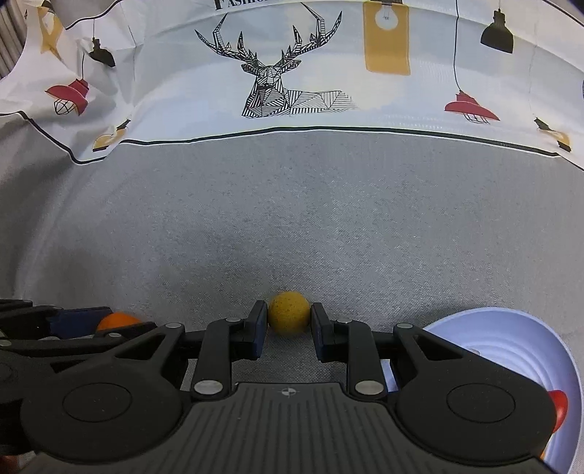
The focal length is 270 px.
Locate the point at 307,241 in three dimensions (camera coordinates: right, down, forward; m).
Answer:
(0.014, -0.001, 0.195)

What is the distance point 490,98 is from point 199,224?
0.392 m

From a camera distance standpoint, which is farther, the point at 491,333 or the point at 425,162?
the point at 425,162

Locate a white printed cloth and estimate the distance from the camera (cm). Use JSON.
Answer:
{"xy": [328, 65], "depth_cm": 29.6}

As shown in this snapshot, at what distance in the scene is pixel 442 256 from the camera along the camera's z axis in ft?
0.576

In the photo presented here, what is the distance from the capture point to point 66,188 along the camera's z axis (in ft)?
0.890

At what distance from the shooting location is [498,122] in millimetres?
234

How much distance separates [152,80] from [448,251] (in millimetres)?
442

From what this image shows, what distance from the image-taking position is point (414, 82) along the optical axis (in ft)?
0.902

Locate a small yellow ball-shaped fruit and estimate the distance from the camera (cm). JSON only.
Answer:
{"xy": [288, 316], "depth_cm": 13.5}

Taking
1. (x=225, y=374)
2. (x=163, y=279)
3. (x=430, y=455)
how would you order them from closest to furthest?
1. (x=430, y=455)
2. (x=225, y=374)
3. (x=163, y=279)

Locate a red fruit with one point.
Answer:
(558, 403)

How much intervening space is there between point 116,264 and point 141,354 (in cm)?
16.3

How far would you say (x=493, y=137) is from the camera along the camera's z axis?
22.3 centimetres

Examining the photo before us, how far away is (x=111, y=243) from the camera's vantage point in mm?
212

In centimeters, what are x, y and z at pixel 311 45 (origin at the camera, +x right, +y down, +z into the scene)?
(3.1, -26.2, 29.0)

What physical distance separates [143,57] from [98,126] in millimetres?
125

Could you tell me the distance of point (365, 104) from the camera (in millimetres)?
264

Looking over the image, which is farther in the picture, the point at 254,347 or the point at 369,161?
the point at 369,161

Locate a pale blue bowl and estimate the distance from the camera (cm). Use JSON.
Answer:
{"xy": [511, 328], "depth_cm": 12.4}

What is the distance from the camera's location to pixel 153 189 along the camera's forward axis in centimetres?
23.6
